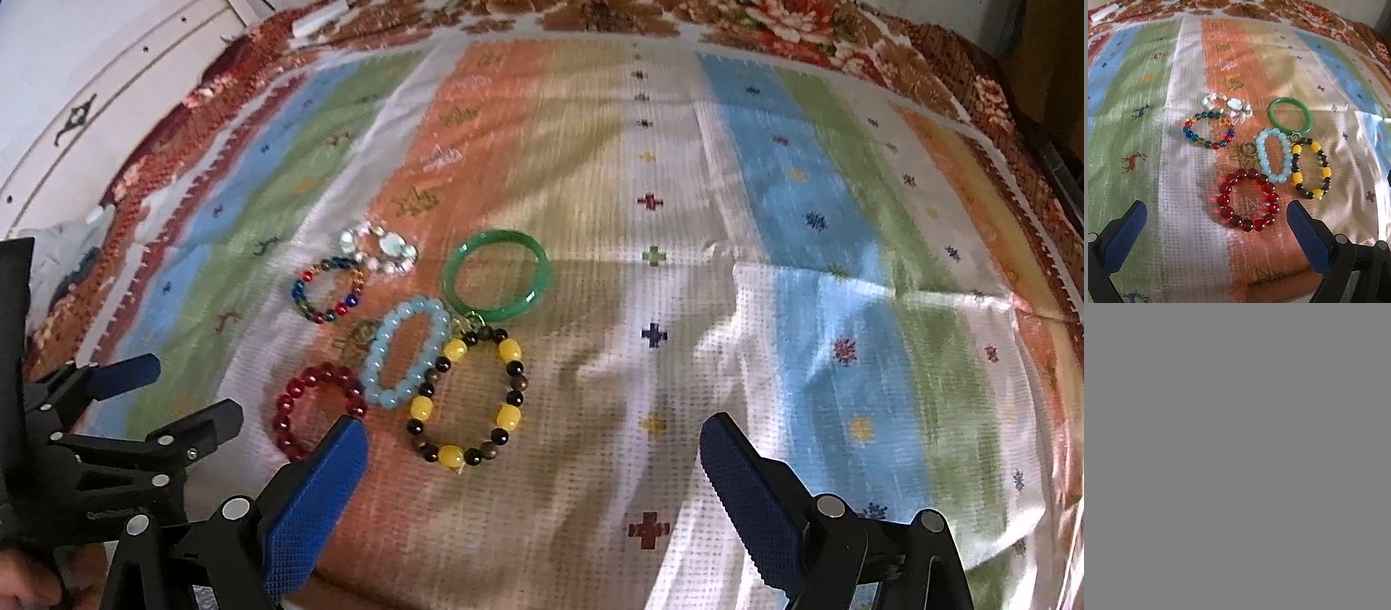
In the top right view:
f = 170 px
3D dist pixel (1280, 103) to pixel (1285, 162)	0.11 metres.
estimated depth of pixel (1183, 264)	0.13 metres.
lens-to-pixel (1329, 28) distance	0.60 metres.
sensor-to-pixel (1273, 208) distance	0.18 metres.
